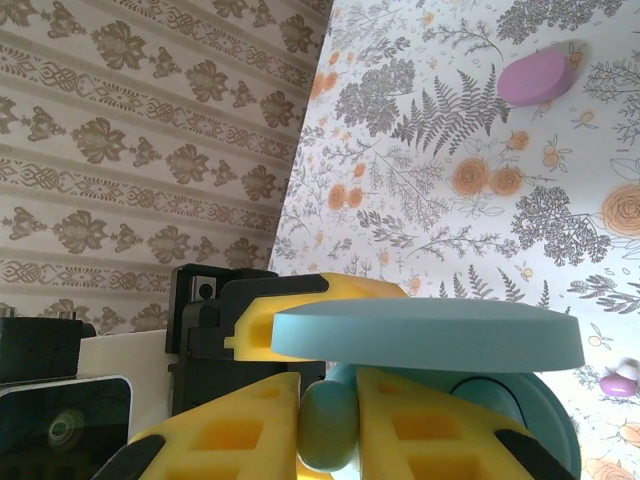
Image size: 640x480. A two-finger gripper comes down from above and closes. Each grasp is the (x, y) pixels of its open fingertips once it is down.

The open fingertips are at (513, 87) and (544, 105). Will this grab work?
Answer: No

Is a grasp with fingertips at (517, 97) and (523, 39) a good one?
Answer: No

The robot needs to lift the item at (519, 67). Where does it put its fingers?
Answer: [[532, 130], [548, 38]]

